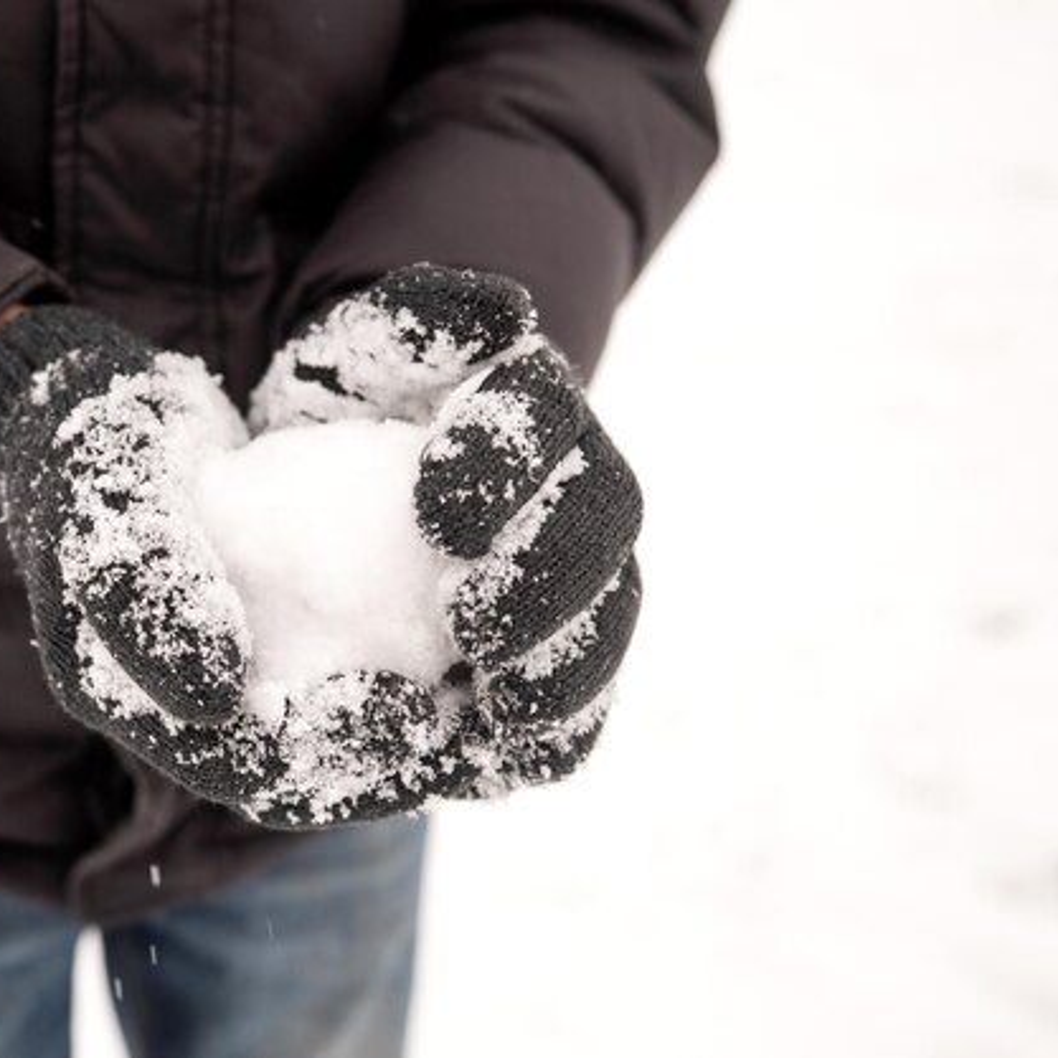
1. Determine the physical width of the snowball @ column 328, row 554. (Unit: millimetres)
87 millimetres
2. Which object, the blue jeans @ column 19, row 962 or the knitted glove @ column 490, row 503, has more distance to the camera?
the blue jeans
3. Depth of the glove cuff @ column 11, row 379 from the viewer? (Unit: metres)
0.739 metres
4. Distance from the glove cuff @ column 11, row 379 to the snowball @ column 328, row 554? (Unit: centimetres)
12.8 centimetres
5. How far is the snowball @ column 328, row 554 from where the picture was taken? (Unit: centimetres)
72.7 centimetres
